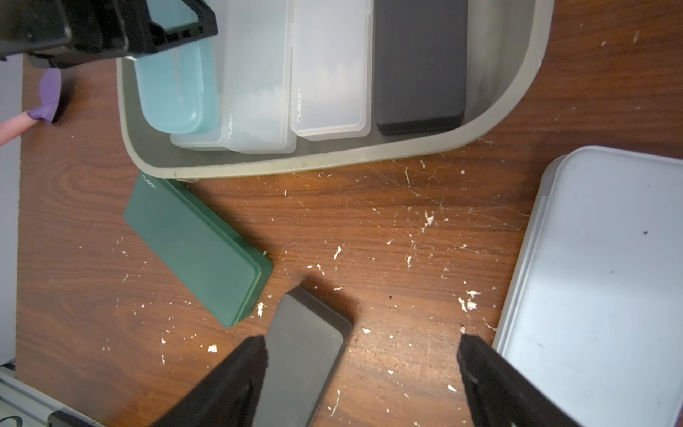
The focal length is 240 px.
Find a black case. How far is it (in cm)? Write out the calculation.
Location: (421, 29)
Edges: (374, 66), (466, 67)
Size in the image = sqrt((466 - 374)^2 + (67 - 66)^2) = 92 px
Physical size ≈ 6.4 cm
Distance from the camera = focal length * physical size / size in the image = 240 * 6.4 / 92 = 16.7 cm
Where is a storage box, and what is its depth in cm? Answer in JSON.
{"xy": [492, 39], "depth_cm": 18.9}
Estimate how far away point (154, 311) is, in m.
0.304
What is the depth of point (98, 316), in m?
0.339
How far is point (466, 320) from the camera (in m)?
0.192
